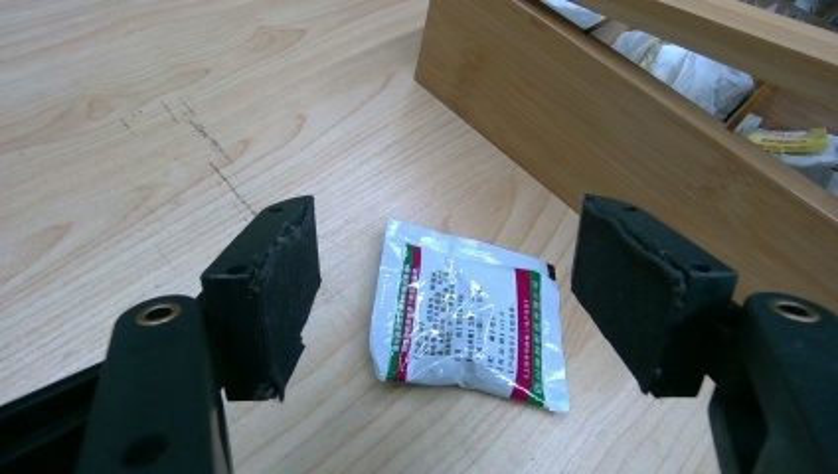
- the sachet width estimate: 80 millimeters
